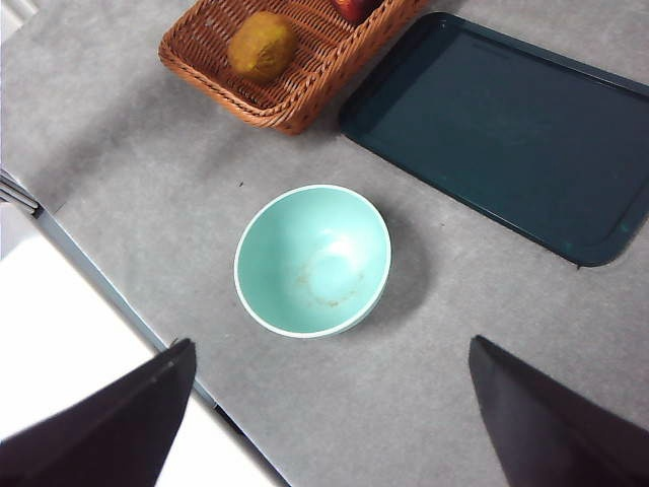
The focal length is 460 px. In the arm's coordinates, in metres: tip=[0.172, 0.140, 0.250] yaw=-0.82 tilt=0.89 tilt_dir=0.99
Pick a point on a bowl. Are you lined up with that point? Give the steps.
Bowl: at (312, 260)
Where the gripper would land if lowered straight down: (425, 434)
Offset right in the image ≈ -0.082 m
Offset up in the image ≈ 0.138 m
Image right, in the arm's axes = (cos(yaw), sin(yaw)) = (cos(-0.82), sin(-0.82)) = (0.682, -0.731)
Image up, in the arm's axes = (-sin(yaw), cos(yaw)) = (0.731, 0.682)
Move = offset right * image right + offset up * image up = -0.082 * (0.682, -0.731) + 0.138 * (0.731, 0.682) = (0.045, 0.154) m
Goal = tip + move = (0.172, 0.140) + (0.045, 0.154) = (0.217, 0.294) m
Distance to move = sqrt(0.045^2 + 0.154^2) = 0.160 m
Lined up (within 0.02 m)? 0.160 >= 0.02, so no
